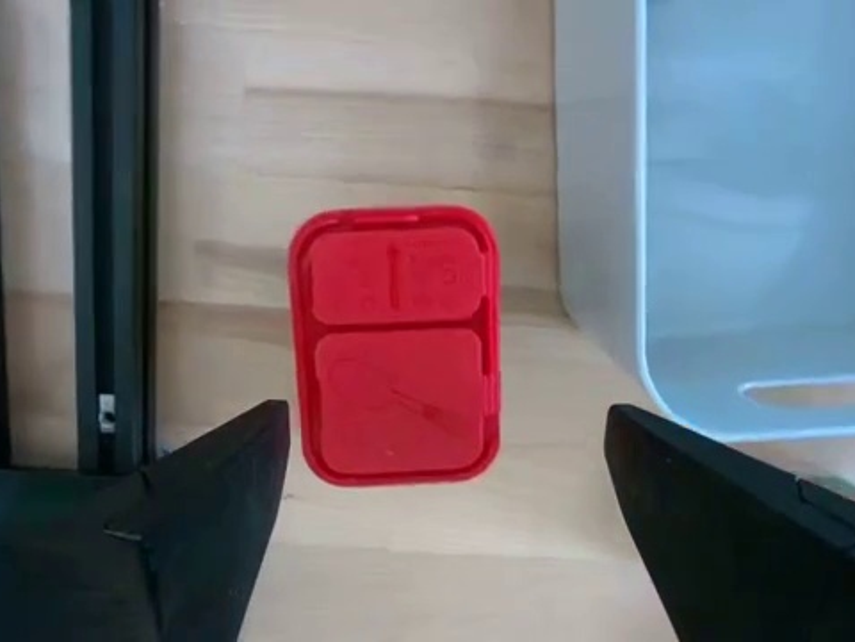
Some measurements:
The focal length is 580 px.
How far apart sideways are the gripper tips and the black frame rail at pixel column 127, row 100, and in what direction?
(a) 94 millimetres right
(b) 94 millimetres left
(b)
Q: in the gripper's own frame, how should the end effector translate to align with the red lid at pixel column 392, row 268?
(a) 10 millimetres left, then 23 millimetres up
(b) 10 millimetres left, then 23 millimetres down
(a)
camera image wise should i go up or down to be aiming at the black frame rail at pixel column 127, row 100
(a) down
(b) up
(b)
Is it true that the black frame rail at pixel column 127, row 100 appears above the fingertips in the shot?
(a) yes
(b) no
(a)
